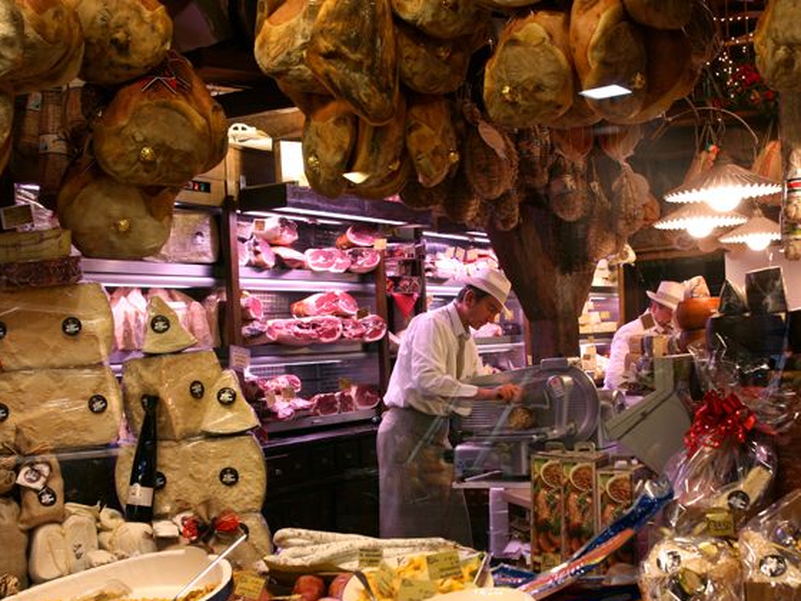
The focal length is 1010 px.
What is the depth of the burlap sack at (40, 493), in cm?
302.5
